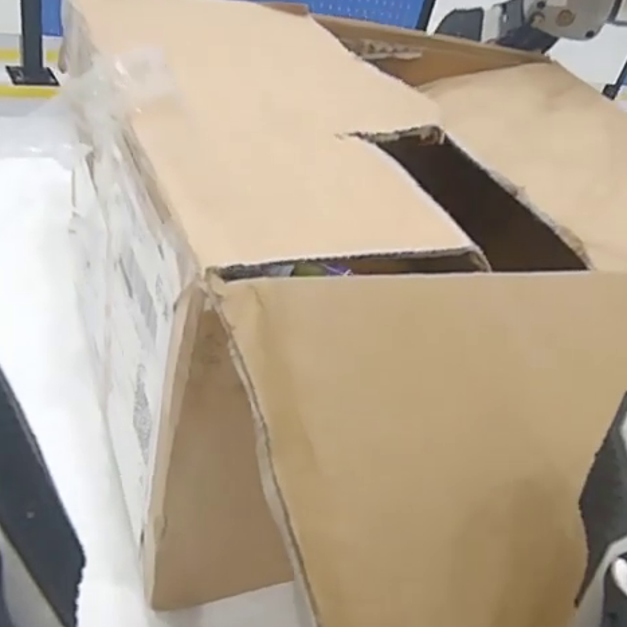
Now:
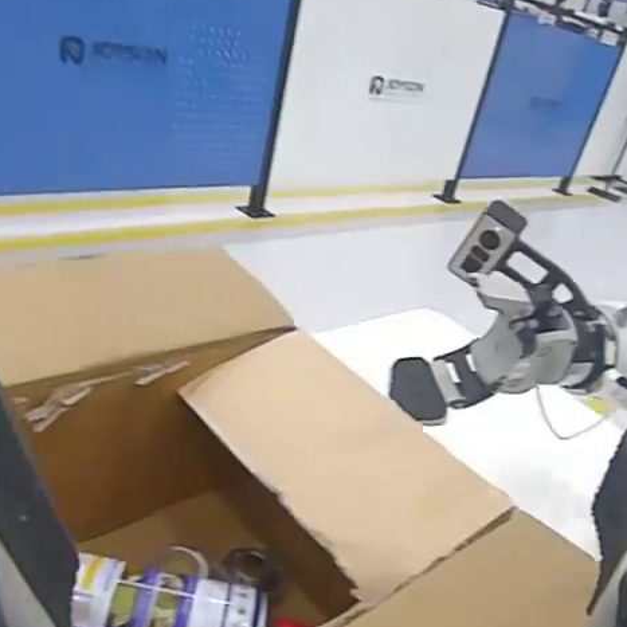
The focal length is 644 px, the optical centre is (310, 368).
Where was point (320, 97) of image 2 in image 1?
out of view
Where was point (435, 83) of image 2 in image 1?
out of view
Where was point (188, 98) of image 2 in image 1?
out of view
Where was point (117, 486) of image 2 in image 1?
hidden
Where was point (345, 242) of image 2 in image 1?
hidden
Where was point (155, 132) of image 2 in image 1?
out of view
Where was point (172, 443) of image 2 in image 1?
hidden
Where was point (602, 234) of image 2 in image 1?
out of view
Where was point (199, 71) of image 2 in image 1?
out of view
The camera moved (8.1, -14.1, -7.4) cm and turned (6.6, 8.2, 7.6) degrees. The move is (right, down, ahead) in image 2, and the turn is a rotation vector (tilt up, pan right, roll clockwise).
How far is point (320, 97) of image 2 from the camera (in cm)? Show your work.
Match in image 1: out of view, so can't triangulate
Estimated depth: about 276.1 cm
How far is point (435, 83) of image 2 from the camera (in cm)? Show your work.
Match in image 1: out of view, so can't triangulate
Estimated depth: about 312.8 cm
